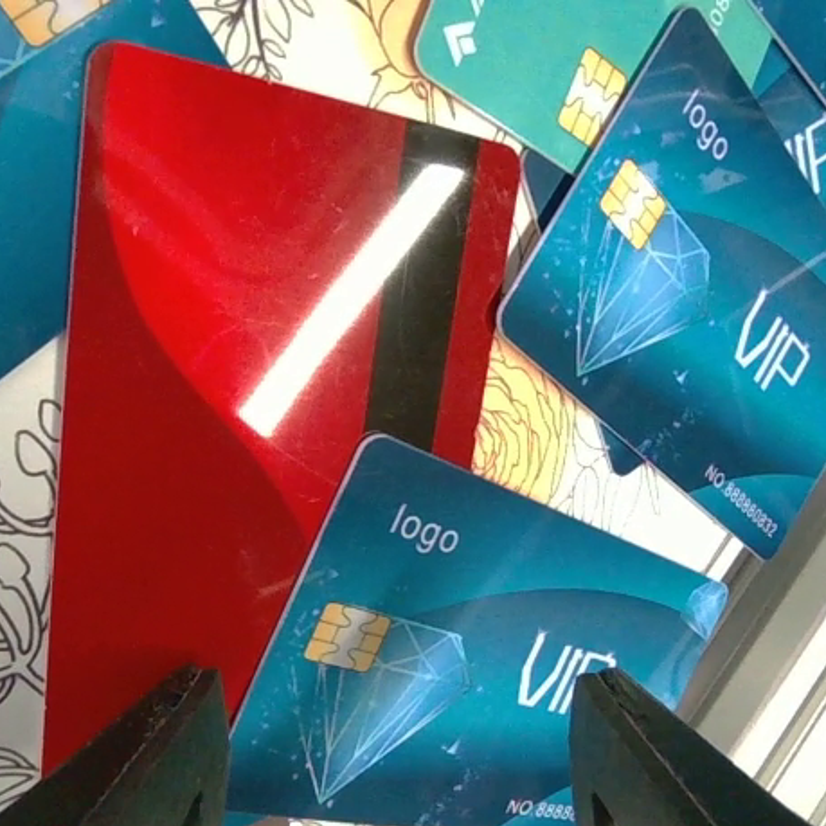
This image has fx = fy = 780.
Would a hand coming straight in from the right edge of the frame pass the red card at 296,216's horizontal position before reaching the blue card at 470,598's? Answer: No.
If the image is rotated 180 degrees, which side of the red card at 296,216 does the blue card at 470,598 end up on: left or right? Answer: Left.
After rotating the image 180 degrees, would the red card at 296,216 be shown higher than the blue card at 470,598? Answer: No.
